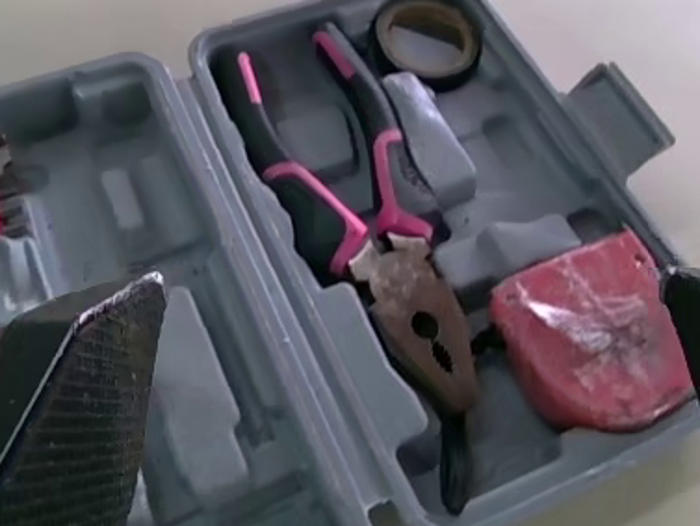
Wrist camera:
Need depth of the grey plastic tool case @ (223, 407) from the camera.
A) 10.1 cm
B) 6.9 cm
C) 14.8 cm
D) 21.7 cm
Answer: D
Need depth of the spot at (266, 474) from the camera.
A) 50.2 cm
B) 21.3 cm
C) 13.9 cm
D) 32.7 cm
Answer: B
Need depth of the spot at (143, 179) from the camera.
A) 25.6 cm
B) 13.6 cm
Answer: A
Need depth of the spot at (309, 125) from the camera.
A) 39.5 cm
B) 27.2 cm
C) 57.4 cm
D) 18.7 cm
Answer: B
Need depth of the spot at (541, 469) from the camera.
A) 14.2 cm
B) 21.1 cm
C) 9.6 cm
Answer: B
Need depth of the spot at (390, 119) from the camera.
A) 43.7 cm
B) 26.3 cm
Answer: B
